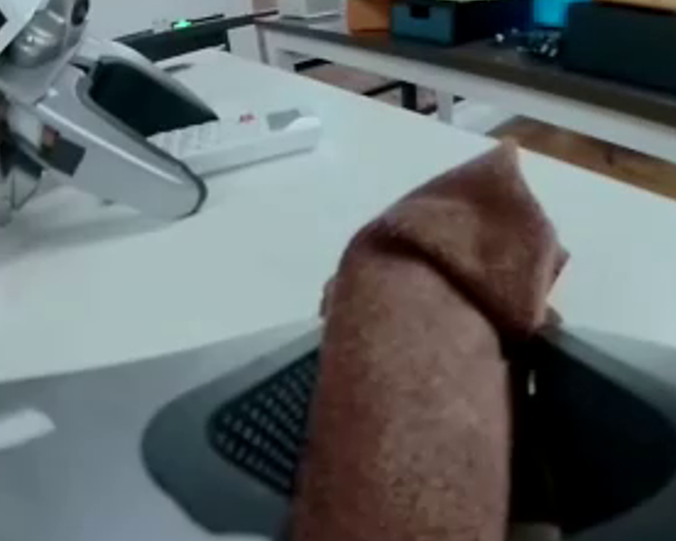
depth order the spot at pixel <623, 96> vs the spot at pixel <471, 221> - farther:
the spot at pixel <623, 96>
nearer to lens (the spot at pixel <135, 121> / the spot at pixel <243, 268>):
the spot at pixel <243, 268>
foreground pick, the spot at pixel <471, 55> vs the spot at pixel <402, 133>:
the spot at pixel <402, 133>
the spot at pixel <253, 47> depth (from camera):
232.0 inches
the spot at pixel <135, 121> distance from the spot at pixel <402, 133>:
7.2 inches
